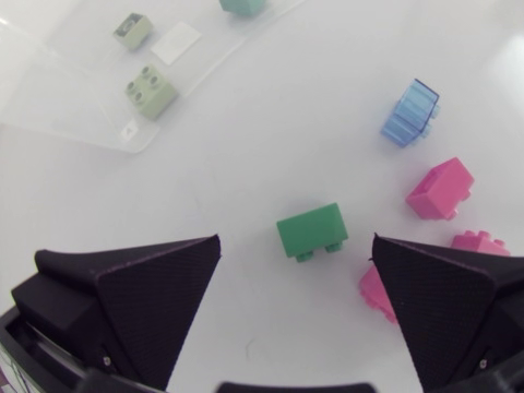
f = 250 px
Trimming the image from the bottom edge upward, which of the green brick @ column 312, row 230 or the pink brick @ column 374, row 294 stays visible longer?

the green brick

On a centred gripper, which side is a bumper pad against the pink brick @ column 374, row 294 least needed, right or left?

left

